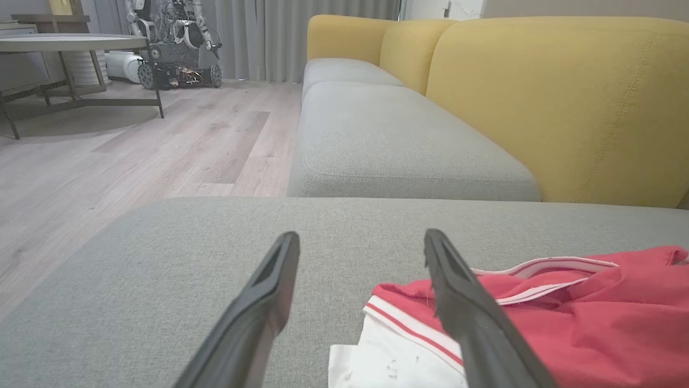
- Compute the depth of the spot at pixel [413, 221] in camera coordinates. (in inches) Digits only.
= 16.1
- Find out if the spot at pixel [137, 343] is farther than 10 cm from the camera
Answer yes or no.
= Yes
